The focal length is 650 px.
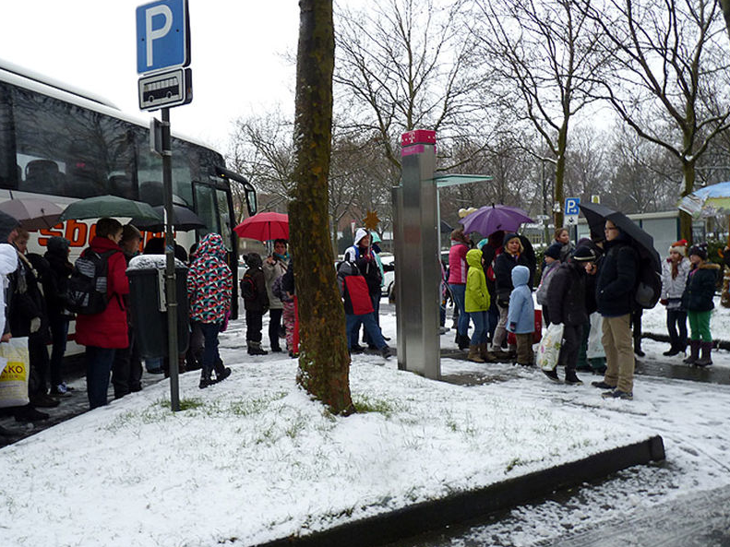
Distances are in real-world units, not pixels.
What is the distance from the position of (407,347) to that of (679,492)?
3.79 metres

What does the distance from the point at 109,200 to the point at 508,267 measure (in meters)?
5.06

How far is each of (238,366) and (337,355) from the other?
9.69ft

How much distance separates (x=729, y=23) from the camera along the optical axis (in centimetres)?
1142

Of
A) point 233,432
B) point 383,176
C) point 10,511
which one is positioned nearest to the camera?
point 10,511

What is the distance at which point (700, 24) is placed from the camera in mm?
15742

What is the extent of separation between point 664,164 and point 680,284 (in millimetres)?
39420

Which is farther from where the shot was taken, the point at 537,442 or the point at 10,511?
the point at 537,442

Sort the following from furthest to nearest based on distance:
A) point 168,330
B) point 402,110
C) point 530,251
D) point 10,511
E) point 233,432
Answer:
point 402,110 > point 530,251 > point 168,330 > point 233,432 > point 10,511

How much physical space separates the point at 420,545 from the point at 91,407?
3.82 metres

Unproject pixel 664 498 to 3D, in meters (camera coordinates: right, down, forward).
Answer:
(1.83, 1.37, 4.02)

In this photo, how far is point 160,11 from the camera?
497cm

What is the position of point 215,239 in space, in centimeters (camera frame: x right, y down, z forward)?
(-149, -34, 646)

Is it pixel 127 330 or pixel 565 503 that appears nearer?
pixel 565 503

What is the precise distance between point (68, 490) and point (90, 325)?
243cm

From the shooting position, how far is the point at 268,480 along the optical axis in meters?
3.77

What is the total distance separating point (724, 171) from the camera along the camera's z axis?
42.0m

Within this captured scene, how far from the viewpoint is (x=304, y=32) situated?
4931 millimetres

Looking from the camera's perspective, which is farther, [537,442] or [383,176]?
[383,176]

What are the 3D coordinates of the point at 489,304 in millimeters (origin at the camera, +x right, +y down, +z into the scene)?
(1691, 426, 8892)

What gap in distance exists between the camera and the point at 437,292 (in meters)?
7.45

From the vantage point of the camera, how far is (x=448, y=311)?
17.1 meters

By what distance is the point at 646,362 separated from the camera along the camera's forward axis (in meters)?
8.78
